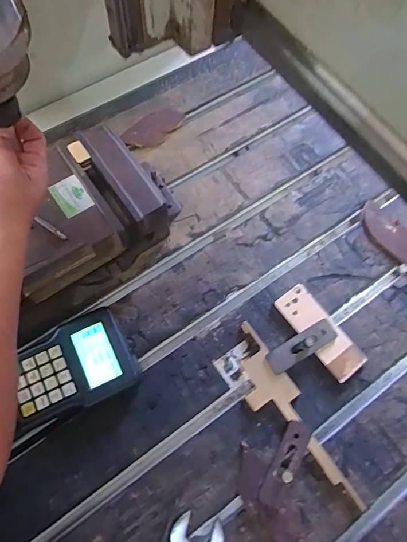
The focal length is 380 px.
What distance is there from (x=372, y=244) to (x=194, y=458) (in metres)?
0.388

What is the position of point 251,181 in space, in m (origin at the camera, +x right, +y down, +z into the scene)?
(0.076, -0.141, 0.599)

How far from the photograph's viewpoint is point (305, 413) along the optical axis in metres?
0.471

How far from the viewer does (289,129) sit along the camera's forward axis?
63.7 cm

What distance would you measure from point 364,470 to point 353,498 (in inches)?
1.40

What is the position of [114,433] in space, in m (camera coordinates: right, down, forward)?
(-0.108, 0.196, 0.462)

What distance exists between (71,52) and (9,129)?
0.344 meters

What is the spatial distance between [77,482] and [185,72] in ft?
2.127

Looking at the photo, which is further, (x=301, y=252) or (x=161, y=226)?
(x=301, y=252)

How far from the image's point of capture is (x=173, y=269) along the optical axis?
0.538 metres

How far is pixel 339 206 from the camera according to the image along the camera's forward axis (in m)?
0.591

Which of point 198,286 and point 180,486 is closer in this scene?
point 180,486

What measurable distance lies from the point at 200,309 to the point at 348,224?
26.6cm

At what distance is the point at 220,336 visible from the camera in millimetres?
514

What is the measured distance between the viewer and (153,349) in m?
0.510

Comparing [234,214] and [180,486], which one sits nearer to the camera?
[180,486]

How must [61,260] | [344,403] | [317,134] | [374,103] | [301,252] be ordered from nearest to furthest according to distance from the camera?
[374,103]
[61,260]
[344,403]
[301,252]
[317,134]

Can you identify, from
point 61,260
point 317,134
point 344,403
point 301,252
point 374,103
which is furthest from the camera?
point 317,134

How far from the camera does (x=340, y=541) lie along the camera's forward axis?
441 millimetres

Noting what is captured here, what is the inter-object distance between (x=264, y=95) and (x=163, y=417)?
0.543 metres

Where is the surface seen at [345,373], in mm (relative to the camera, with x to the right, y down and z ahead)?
(181, 131, 486)

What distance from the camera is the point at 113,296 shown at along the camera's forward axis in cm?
53.2

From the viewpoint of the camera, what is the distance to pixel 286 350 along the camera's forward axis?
0.493m
